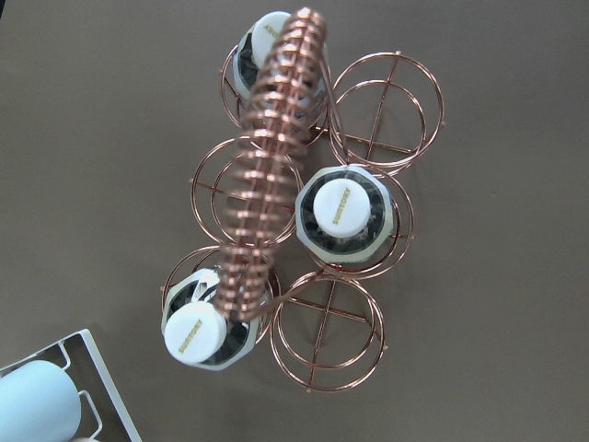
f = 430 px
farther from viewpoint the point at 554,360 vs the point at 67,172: point at 67,172
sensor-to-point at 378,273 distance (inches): 16.9
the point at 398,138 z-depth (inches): 17.1
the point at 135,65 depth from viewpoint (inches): 18.5
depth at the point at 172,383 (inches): 18.2
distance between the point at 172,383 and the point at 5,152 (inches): 12.8
